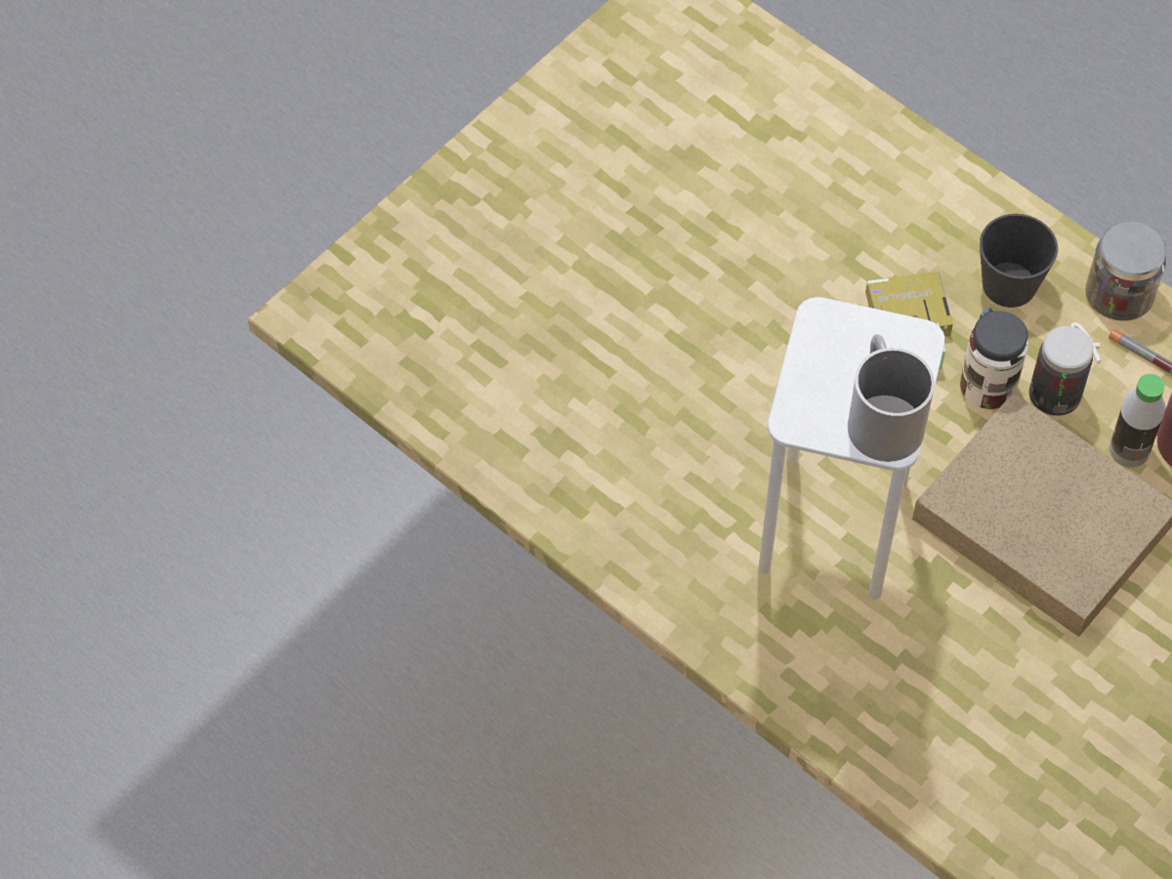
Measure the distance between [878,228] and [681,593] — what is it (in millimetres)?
550

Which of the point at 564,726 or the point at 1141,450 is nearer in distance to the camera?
the point at 1141,450

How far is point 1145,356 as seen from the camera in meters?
3.325

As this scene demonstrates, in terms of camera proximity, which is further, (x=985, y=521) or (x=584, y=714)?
(x=584, y=714)

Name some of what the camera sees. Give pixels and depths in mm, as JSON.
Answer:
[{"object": "box", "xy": [912, 298], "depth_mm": 3344}, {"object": "cup", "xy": [1016, 258], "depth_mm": 3389}]

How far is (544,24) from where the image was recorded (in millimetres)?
4653

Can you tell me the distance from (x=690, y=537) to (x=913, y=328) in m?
0.390

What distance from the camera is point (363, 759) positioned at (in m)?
3.994

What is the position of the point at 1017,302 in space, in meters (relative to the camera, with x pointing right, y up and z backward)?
(0.506, 0.161, -3.355)

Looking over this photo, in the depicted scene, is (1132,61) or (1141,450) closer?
(1141,450)

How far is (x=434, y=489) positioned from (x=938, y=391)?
1110mm

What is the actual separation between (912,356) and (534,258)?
67.6cm

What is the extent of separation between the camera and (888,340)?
9.771 feet

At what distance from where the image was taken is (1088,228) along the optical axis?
4.455m

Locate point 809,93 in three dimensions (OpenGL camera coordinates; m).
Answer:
(0.275, 0.427, -3.527)

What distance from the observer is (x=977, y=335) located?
3209mm

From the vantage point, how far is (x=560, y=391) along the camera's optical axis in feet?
10.853

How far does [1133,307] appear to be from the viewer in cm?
332.9
